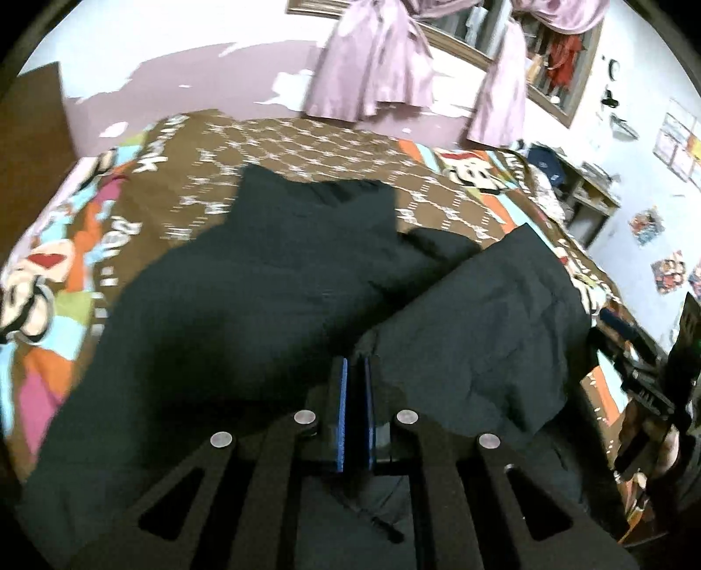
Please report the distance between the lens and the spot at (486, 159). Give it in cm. Looks like 98.2 cm.
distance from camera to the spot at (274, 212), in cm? Estimated at 26.3 cm.
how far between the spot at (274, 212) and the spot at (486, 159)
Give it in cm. About 111.5 cm, straight-line.
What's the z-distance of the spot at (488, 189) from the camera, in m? About 0.831 m from the camera.
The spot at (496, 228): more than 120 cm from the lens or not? No
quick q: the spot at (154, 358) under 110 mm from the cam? No
